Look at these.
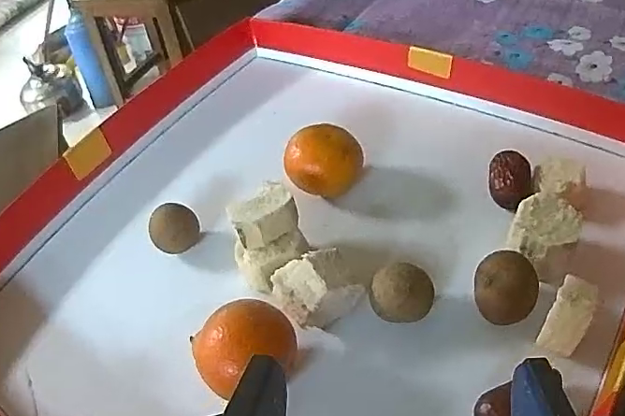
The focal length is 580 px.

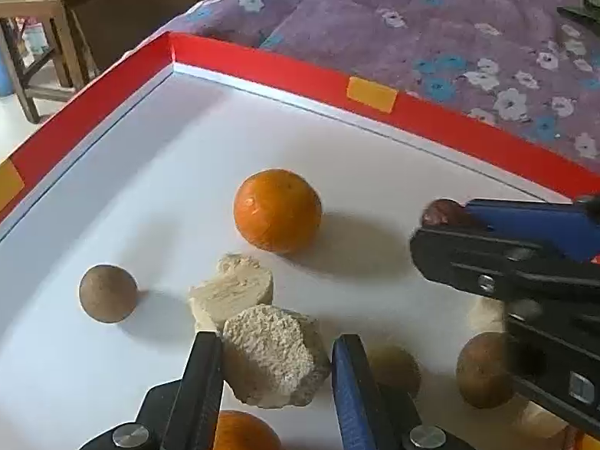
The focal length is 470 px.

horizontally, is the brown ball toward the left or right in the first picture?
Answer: Right.
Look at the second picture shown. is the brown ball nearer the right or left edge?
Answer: Left.
